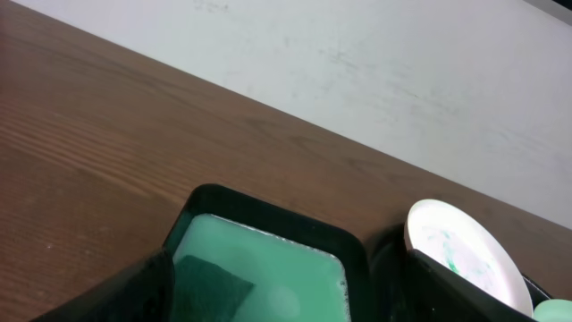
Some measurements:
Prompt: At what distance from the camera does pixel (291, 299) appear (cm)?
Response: 26.3cm

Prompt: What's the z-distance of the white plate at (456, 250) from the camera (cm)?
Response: 40.5cm

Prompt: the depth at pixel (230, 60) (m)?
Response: 0.565m

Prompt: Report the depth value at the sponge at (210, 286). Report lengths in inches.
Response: 9.6in

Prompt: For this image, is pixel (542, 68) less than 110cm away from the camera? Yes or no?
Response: Yes

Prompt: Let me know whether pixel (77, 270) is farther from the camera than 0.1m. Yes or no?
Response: Yes

